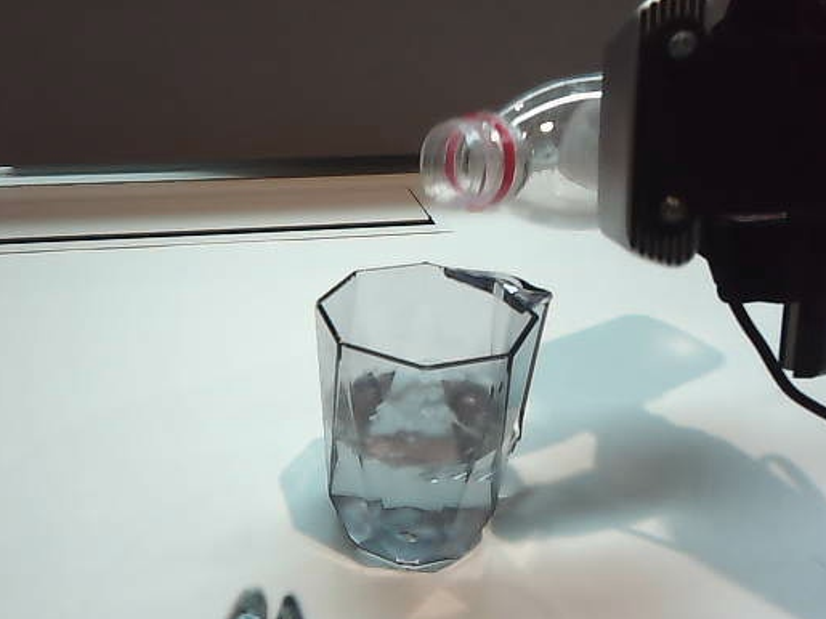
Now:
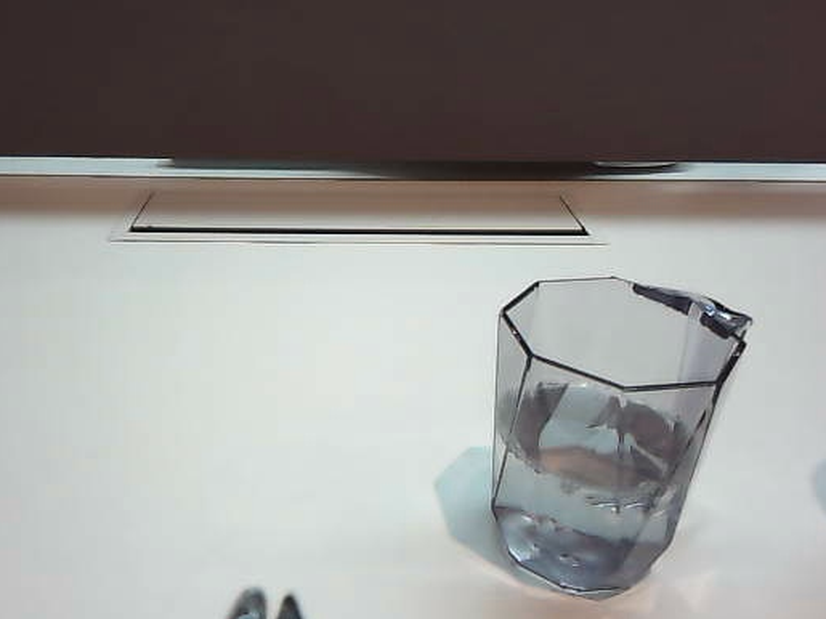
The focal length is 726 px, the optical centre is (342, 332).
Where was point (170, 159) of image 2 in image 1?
[9, 167]
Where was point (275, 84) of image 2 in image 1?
[112, 85]
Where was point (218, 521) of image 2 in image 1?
[55, 542]
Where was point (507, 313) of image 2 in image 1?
[322, 304]
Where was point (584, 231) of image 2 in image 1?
[431, 220]
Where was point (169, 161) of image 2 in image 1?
[7, 169]
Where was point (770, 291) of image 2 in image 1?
[595, 266]
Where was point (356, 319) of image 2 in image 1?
[206, 321]
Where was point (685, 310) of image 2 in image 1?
[490, 289]
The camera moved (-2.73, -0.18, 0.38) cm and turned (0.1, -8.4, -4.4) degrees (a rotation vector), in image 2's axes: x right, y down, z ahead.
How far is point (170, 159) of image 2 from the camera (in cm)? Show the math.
Match in image 1: (9, 167)
Lens distortion: small
Corrected for the turn = (9, 167) rotated by (-0.1, 8.4, 4.4) degrees = (143, 157)
Disparity in x = 143 - 170 = -27 px
Pixels from centre = 143 - 342 = -199 px
Depth = (focal length * move right - pixels from centre * move ahead) / disparity = (726 * (-2.73) - (-199) * 0.38) / (-27) = (-1981.98 - (-75.62)) / (-27) = -1906.36 / (-27) = 70.6 cm
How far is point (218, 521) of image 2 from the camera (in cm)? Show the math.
Match in image 1: (55, 542)
Lens distortion: small
Corrected for the turn = (55, 542) rotated by (-0.1, 8.4, 4.4) degrees = (158, 516)
Disparity in x = 158 - 218 = -60 px
Pixels from centre = 158 - 342 = -184 px
Depth = (focal length * move right - pixels from centre * move ahead) / disparity = (726 * (-2.73) - (-184) * 0.38) / (-60) = (-1981.98 - (-69.92)) / (-60) = -1912.06 / (-60) = 31.9 cm
